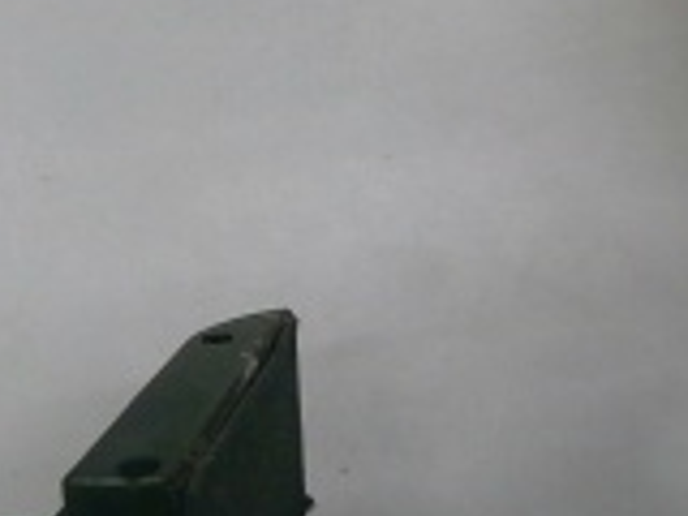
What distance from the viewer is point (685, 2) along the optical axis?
0.541ft

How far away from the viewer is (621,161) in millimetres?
146

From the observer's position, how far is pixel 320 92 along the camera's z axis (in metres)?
0.155

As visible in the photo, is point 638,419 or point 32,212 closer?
point 638,419

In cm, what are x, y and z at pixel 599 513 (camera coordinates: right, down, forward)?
(3.3, 3.3, 11.5)

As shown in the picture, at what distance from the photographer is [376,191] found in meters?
0.144

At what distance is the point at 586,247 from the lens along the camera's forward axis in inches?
5.40

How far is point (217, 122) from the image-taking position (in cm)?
15.2

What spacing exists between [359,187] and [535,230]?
28mm

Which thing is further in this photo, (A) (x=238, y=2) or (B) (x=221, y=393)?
(A) (x=238, y=2)

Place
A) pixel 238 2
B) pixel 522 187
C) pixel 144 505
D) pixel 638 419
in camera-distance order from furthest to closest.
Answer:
1. pixel 238 2
2. pixel 522 187
3. pixel 638 419
4. pixel 144 505

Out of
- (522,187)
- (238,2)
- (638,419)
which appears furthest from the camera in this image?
(238,2)

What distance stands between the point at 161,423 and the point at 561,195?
0.085 metres

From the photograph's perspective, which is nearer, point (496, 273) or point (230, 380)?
point (230, 380)

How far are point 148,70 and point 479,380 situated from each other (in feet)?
0.246

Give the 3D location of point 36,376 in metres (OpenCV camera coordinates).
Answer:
(-0.040, 0.016, 0.130)

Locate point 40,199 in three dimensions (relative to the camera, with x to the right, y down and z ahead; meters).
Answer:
(-0.044, -0.008, 0.146)

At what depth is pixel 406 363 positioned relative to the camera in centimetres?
12.8

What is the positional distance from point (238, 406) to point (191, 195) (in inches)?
2.76

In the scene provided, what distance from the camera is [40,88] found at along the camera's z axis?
157mm

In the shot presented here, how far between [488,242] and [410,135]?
0.076ft

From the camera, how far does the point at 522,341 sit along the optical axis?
12.9cm
